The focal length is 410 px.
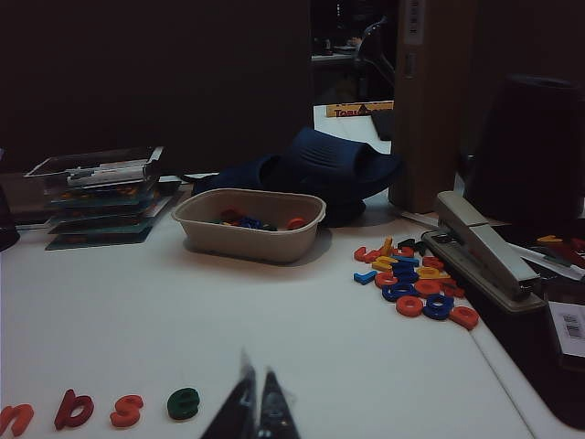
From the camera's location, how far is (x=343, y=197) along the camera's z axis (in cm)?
53.5

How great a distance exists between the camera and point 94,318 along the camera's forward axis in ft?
1.342

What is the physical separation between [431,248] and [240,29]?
0.434 metres

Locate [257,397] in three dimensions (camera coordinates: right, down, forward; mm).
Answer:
(-30, 133, 309)

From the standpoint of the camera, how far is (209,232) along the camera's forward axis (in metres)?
0.490

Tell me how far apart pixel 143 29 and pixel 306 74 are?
0.846 feet

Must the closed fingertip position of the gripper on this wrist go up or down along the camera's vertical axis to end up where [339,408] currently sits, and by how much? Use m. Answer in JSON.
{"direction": "down", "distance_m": 0.098}

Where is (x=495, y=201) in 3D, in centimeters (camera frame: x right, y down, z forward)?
(26.4, -2.2, 55.7)

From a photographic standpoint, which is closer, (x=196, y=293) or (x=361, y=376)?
(x=361, y=376)

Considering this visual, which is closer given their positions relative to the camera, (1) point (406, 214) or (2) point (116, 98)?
(1) point (406, 214)

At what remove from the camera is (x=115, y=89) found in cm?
66.9

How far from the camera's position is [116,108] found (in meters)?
0.682

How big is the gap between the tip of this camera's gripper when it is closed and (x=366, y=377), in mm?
249

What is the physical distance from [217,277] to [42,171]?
331 mm

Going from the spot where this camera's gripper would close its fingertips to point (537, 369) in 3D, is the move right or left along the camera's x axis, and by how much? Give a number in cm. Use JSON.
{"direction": "right", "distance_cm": 19.2}

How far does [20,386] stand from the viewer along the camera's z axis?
33.2 cm

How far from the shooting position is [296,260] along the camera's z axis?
0.483 meters

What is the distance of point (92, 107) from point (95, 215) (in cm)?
21.2

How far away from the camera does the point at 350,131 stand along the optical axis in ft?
3.485

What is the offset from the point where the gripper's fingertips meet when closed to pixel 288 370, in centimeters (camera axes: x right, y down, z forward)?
(0.1, 8.5, 23.6)

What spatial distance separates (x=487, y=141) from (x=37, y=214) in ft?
2.246

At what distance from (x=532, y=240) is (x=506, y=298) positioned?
14.6 centimetres

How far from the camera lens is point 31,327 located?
401mm

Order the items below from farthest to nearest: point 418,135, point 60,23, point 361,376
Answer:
point 60,23, point 418,135, point 361,376

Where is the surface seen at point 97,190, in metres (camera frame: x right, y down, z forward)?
(-0.287, -0.039, 0.598)

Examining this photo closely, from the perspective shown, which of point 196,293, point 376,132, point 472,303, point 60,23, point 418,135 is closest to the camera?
point 472,303
